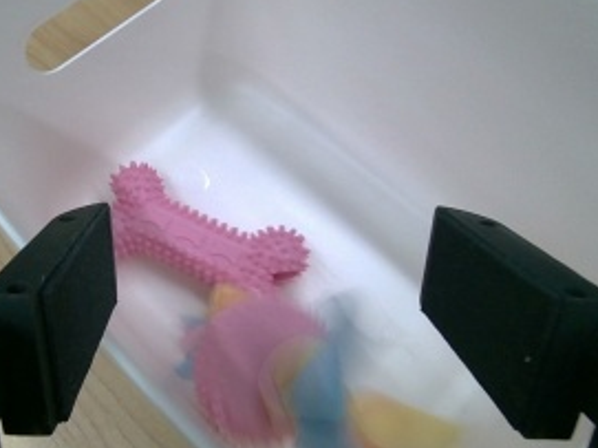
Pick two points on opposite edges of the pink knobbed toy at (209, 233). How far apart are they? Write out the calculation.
Real size ~ 10.8 cm
Edge pixels: (113, 203), (305, 264)
Apparent size = sqrt((305 - 113)**2 + (264 - 203)**2) = 201 px
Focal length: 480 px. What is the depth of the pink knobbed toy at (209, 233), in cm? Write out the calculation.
Distance from the camera = focal length * real size / apparent size = 480 * 10.8 / 201 = 25.8 cm
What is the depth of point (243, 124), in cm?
30.6
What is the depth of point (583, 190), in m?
0.198
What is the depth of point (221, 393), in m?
0.217
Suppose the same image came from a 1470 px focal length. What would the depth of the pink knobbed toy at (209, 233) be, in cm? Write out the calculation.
Distance from the camera = focal length * real size / apparent size = 1470 * 10.8 / 201 = 79.0 cm
